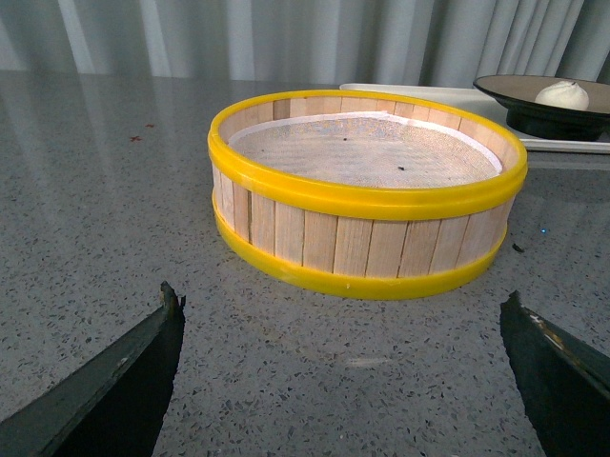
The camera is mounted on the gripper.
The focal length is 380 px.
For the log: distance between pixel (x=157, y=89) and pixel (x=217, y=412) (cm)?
The segment joining pixel (x=157, y=89) and pixel (x=217, y=412) has a length of 61.1 centimeters.
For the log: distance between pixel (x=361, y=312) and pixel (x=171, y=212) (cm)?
The segment joining pixel (x=361, y=312) and pixel (x=171, y=212) has a length of 16.3 centimeters.
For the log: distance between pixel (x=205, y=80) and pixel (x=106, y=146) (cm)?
The segment joining pixel (x=205, y=80) and pixel (x=106, y=146) has a length of 37.3 centimeters.
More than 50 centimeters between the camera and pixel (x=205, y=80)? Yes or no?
yes
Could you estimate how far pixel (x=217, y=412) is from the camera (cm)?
The camera sees pixel (x=217, y=412) at a depth of 15.3 centimeters.
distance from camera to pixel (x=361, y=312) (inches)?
Pixel (x=361, y=312) has a depth from the camera of 8.1 inches.
